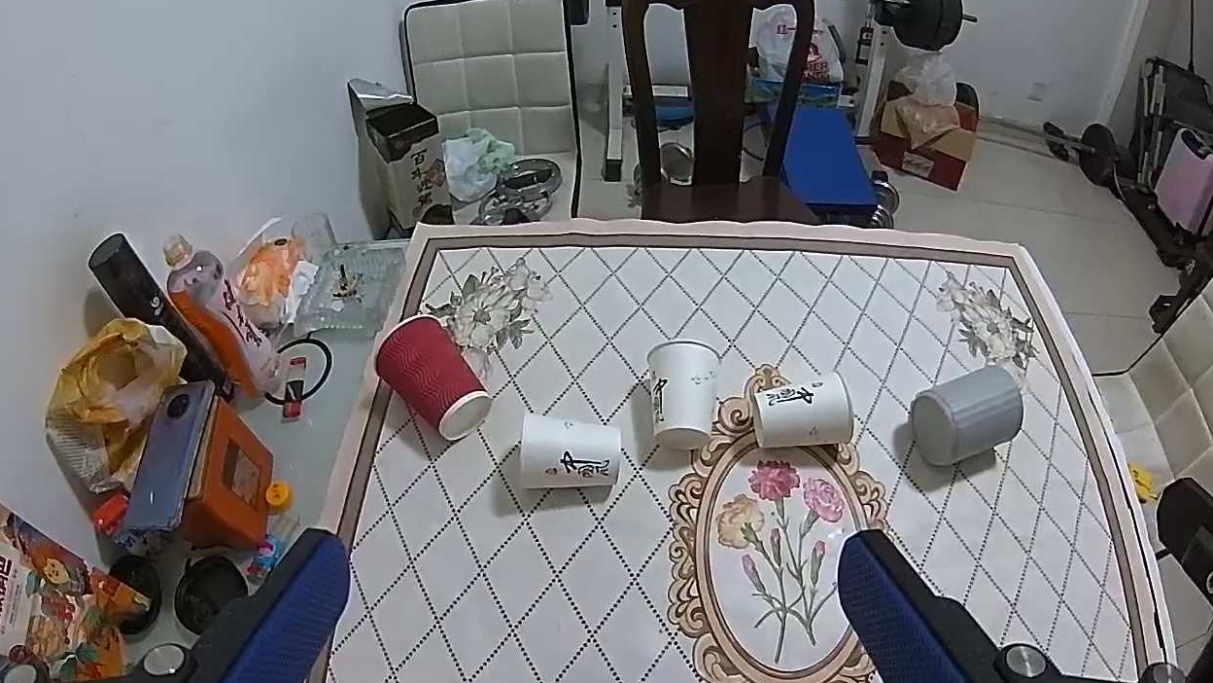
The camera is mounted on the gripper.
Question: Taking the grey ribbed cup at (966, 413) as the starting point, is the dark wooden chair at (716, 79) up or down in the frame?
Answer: up

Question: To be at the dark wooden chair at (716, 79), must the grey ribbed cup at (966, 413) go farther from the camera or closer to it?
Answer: farther

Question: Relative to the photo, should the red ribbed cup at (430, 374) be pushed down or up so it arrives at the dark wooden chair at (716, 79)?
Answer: up

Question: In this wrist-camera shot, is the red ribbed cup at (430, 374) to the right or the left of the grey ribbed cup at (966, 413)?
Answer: left

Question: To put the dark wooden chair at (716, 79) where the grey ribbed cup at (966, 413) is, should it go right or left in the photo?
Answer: right

